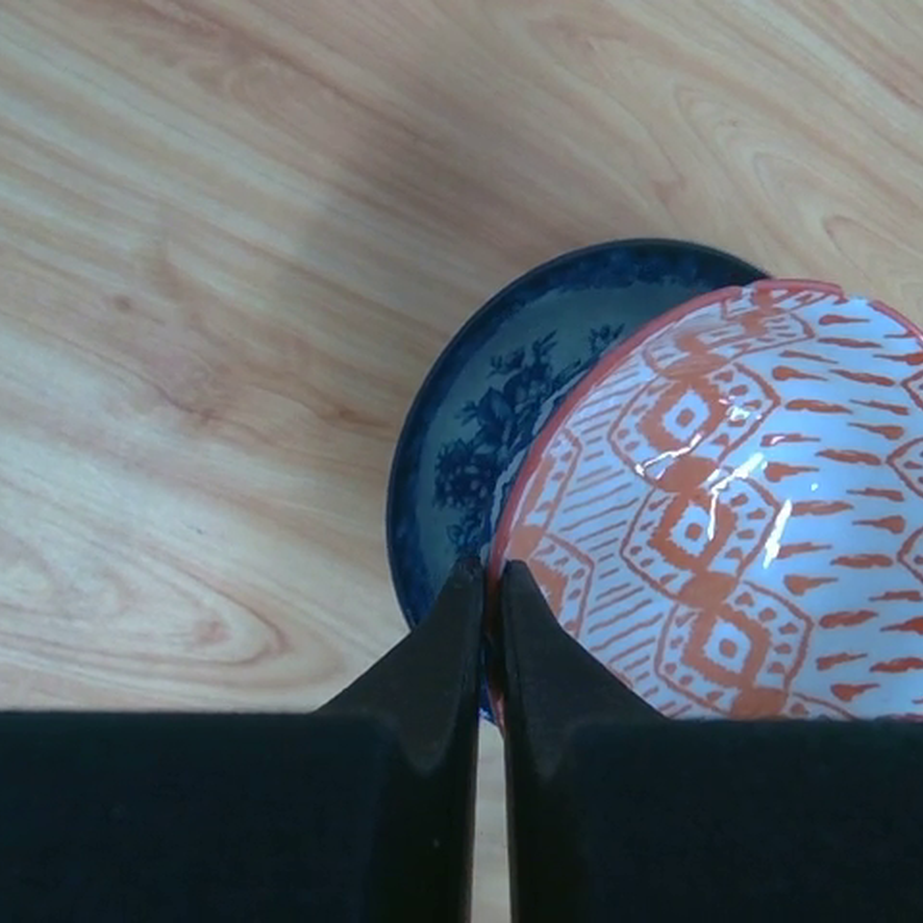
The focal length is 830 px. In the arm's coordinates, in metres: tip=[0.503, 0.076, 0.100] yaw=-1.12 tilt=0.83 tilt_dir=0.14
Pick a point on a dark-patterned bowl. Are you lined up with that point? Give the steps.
Dark-patterned bowl: pixel (585, 299)
Going straight down, the gripper lands at: (399, 509)
Error right in the picture ≈ 0.025 m
Error up in the picture ≈ 0.051 m
Picture right, in the arm's axes = (cos(yaw), sin(yaw)) = (cos(-1.12), sin(-1.12)) = (0.436, -0.900)
Picture up, in the arm's axes = (-sin(yaw), cos(yaw)) = (0.900, 0.436)
Move = error right × picture right + error up × picture up = 0.025 × (0.436, -0.900) + 0.051 × (0.900, 0.436) = (0.057, 0.000) m
Target = tip + move = (0.503, 0.076) + (0.057, 0.000) = (0.560, 0.076) m
Distance to move = √(0.057² + 0.000²) = 0.057 m
Lined up (within 0.02 m)? 0.057 ≥ 0.02, so no
